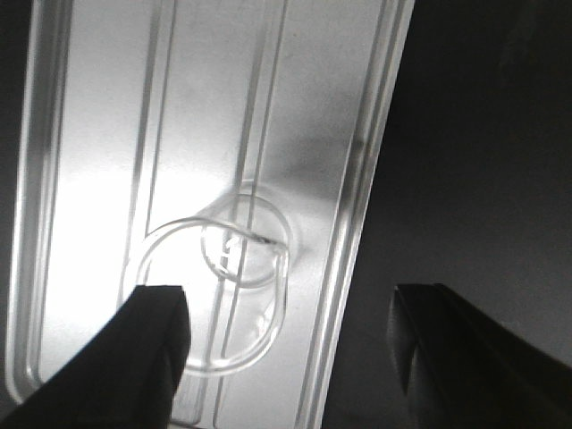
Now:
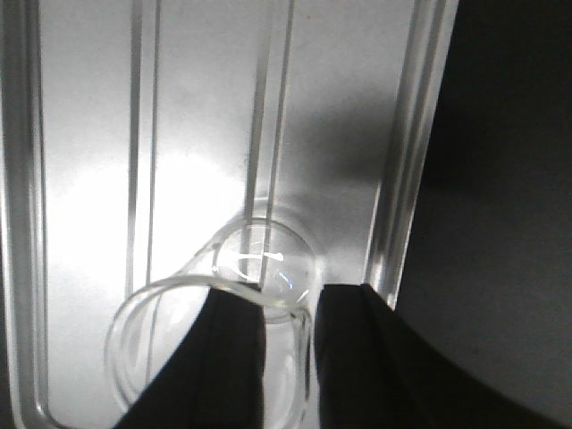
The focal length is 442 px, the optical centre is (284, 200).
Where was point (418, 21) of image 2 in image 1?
[379, 44]
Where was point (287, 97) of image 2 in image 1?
[274, 97]
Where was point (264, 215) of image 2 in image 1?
[250, 193]
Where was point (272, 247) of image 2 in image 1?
[254, 222]
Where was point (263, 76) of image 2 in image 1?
[255, 79]
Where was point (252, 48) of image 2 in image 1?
[248, 56]
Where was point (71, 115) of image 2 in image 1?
[89, 103]
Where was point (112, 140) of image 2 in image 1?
[123, 126]
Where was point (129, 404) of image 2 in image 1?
hidden
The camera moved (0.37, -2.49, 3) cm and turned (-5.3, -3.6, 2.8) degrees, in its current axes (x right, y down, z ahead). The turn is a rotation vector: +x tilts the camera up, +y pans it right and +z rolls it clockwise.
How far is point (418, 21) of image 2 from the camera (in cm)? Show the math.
Same point in image 1: (379, 44)
Lens distortion: small
Without the rotation = (379, 44) rotated by (5.3, 3.6, -2.8) degrees = (404, -12)
Parallax in y = -12 - 21 = -33 px
Pixels from centre = -12 - 200 = -212 px
Depth = (focal length * move down - pixels from centre * move ahead) / parallax = (442 * (-2.49) - (-212) * 3) / (-33) = (-1100.58 - (-636)) / (-33) = -464.58 / (-33) = 14.1 cm
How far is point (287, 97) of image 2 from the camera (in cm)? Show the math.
Same point in image 1: (274, 97)
Lens distortion: small
Without the rotation = (274, 97) rotated by (5.3, 3.6, -2.8) degrees = (296, 53)
Parallax in y = 53 - 97 = -44 px
Pixels from centre = 53 - 200 = -147 px
Depth = (focal length * move down - pixels from centre * move ahead) / parallax = (442 * (-2.49) - (-147) * 3) / (-44) = (-1100.58 - (-441)) / (-44) = -659.58 / (-44) = 15.0 cm
